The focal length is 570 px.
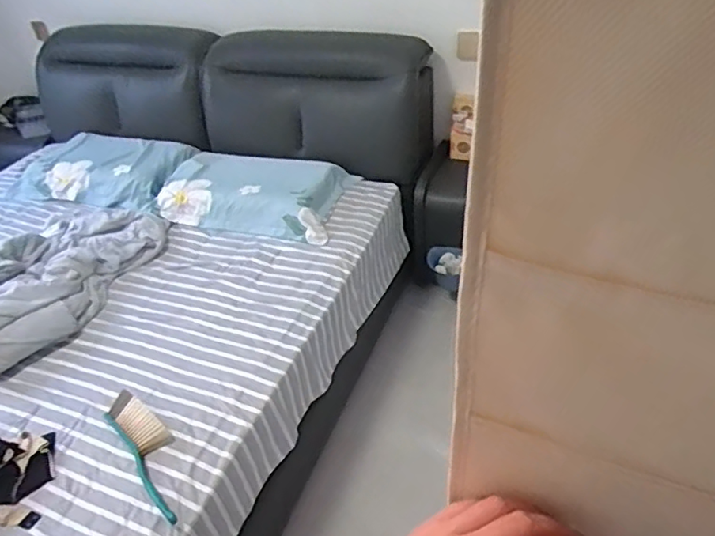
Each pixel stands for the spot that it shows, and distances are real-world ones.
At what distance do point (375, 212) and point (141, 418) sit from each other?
3.300ft

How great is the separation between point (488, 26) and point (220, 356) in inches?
55.42

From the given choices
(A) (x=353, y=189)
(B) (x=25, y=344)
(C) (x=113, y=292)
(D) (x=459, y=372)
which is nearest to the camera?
(D) (x=459, y=372)

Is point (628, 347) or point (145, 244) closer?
point (628, 347)

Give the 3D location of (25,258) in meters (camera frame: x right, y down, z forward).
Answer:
(-1.100, -0.028, 1.896)

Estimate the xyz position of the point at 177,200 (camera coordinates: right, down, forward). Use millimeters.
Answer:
(-648, -241, 2064)

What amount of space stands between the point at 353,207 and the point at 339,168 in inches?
9.91

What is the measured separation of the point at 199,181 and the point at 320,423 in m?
1.020

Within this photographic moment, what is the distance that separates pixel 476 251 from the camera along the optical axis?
241mm

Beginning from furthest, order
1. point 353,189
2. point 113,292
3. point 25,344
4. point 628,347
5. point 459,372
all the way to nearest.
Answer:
1. point 353,189
2. point 113,292
3. point 25,344
4. point 459,372
5. point 628,347

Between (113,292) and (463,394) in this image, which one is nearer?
(463,394)

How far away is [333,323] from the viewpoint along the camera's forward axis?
1667 mm

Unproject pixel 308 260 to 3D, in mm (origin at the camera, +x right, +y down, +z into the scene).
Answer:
(-156, -22, 1818)

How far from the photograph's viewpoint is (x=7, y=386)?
1583 mm

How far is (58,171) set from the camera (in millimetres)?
2294

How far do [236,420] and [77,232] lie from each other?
1083 mm

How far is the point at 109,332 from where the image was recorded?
1682mm

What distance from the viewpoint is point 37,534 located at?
1.148 meters

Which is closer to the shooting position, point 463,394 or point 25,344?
point 463,394

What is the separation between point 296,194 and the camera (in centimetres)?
192.2

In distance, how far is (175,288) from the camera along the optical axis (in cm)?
174.3

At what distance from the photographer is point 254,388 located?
1411 millimetres

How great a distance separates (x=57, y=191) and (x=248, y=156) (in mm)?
807
